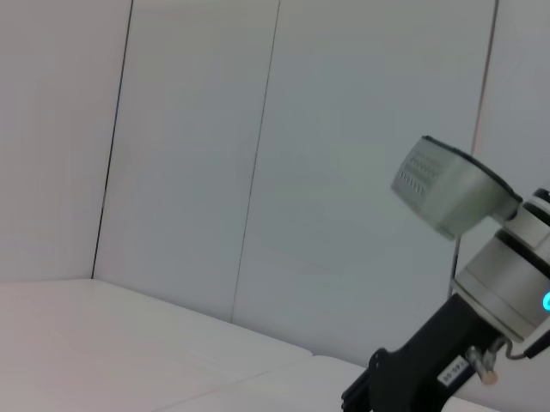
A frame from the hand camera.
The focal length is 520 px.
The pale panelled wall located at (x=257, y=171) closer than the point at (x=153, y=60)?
Yep

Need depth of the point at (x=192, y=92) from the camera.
The estimated depth of the point at (x=192, y=92) from the camera is 107.9 centimetres.

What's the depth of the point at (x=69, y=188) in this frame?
The point at (x=69, y=188) is at a depth of 110.3 centimetres.

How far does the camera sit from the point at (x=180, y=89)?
The camera sees the point at (x=180, y=89) at a depth of 109.5 centimetres.

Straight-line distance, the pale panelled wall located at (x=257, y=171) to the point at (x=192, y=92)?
As the crow flies, the pale panelled wall located at (x=257, y=171) to the point at (x=192, y=92) is 23.6 centimetres.

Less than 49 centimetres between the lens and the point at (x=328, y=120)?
Nope

